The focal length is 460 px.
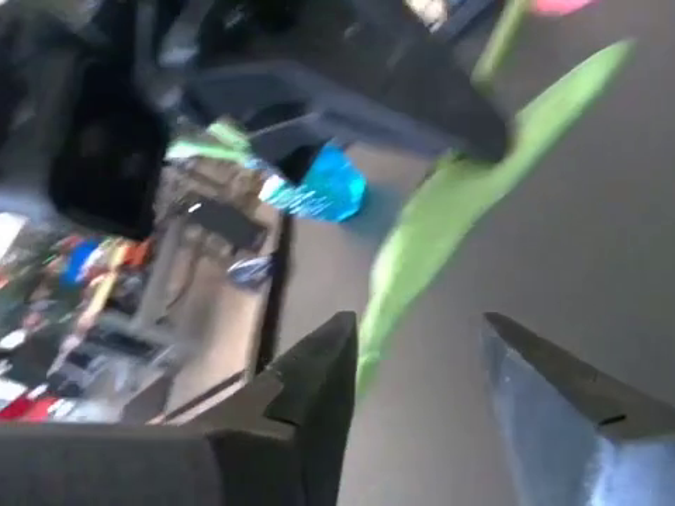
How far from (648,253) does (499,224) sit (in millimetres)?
112

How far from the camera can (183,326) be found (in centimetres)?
408.0

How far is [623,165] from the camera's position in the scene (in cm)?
25.1

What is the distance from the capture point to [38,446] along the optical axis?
0.036 meters

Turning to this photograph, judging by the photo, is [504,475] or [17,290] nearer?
[504,475]

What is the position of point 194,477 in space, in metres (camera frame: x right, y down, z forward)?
(-0.011, 0.017, 0.035)

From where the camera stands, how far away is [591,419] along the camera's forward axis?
5.7 centimetres

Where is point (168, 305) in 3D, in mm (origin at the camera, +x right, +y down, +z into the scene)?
(-1449, 456, 4083)

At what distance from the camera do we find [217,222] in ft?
11.751

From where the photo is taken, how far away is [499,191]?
109 millimetres

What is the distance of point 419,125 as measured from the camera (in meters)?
0.106

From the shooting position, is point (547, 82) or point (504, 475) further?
point (547, 82)

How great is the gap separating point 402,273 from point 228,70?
6.1 cm

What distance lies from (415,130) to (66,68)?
8.7cm

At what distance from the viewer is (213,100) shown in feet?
0.380

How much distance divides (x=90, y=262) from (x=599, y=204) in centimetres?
421.1

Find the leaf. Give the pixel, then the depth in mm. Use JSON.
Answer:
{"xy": [414, 260], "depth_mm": 109}

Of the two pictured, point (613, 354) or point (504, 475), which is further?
point (504, 475)
